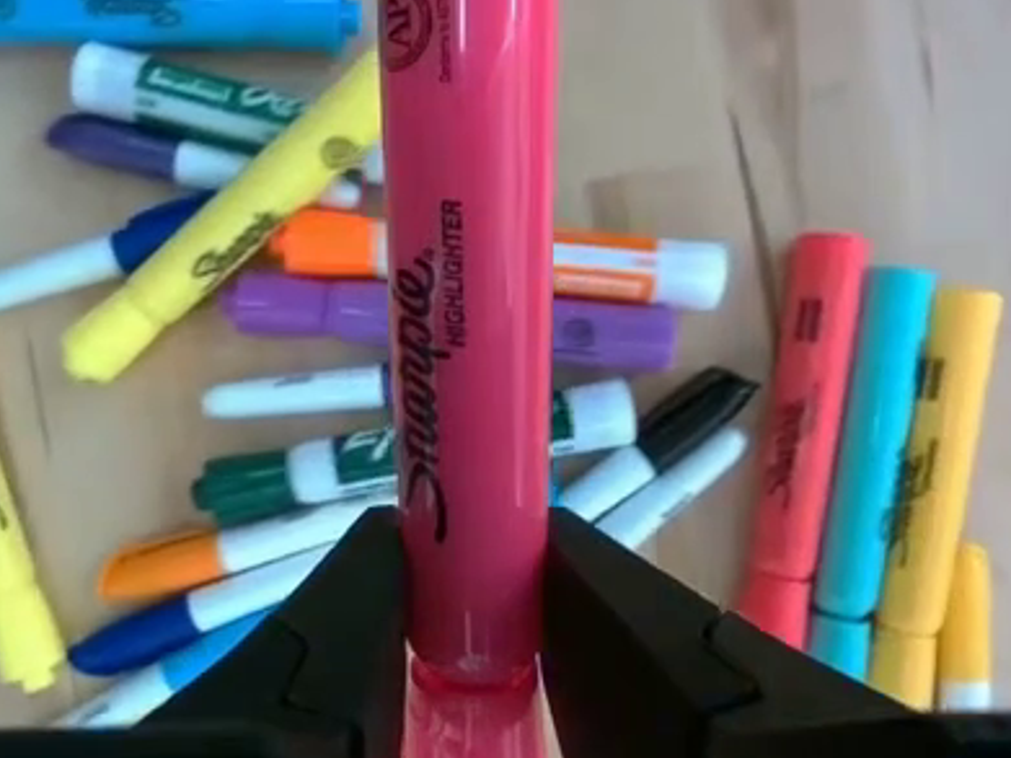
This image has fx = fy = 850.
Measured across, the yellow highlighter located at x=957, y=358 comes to 16 millimeters.
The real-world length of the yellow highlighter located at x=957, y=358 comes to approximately 92 millimeters.
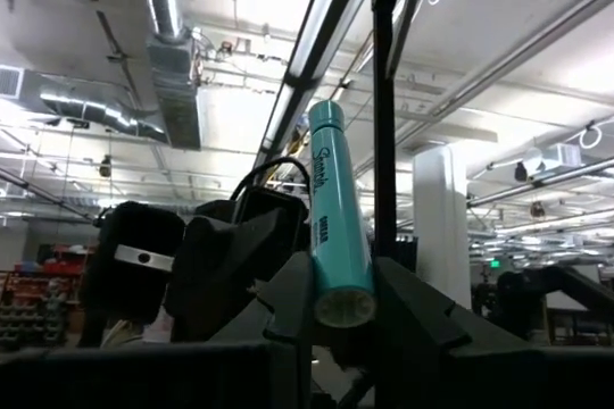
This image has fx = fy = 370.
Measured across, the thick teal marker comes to 15 millimeters.
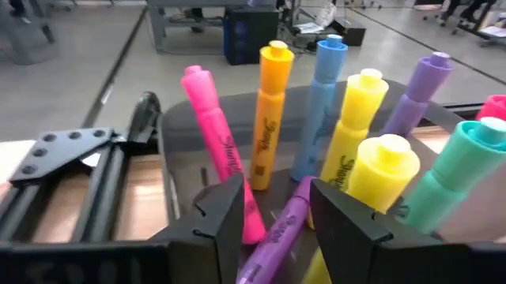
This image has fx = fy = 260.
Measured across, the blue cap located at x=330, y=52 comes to 17 millimeters.
